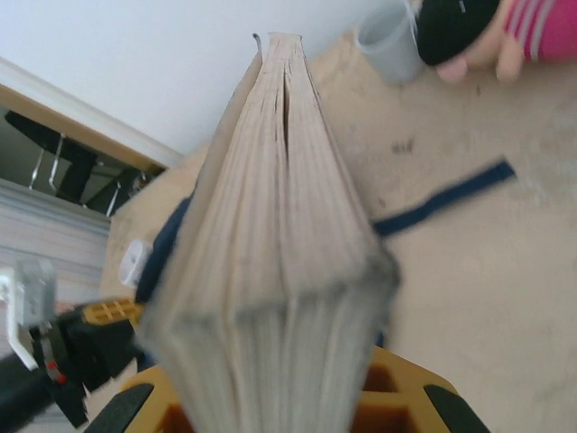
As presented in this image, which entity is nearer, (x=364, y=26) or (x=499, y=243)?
(x=499, y=243)

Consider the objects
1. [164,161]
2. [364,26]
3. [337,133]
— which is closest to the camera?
[364,26]

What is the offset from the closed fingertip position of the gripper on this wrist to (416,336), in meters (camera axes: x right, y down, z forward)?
(0.128, 0.087, 0.256)

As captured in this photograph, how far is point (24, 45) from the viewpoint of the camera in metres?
0.61

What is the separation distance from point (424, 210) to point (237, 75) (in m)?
0.49

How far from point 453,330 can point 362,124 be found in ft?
0.94

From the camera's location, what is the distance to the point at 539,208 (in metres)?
0.32

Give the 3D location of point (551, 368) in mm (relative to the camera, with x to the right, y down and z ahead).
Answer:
(207, 121, 276)

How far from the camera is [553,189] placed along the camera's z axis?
31.6cm

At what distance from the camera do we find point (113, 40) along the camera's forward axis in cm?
62.2

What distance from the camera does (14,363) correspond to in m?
0.28

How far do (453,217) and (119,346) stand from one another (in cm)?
34.2

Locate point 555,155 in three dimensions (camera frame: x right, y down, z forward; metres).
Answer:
(0.247, -0.054, 0.323)

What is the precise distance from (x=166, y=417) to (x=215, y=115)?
799 millimetres

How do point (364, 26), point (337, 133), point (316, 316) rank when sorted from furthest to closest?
1. point (337, 133)
2. point (364, 26)
3. point (316, 316)

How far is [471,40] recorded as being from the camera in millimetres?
357

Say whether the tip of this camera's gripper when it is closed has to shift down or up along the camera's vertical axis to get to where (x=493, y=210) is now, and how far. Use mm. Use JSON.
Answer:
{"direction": "up", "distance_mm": 37}

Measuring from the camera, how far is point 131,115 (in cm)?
77.8

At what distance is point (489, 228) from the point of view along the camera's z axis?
13.37 inches

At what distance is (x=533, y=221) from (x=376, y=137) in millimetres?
212

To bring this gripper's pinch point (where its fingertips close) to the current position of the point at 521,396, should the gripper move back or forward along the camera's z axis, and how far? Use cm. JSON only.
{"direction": "forward", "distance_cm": 18.8}

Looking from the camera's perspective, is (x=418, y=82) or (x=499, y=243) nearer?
(x=499, y=243)

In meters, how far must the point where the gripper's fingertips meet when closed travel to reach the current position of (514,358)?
0.29

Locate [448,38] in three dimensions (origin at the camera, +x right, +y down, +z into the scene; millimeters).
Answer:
(170, -184, 368)

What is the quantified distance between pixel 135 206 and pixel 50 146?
7.564 feet

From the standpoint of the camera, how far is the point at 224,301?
0.05 m

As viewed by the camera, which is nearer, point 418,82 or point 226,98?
point 418,82
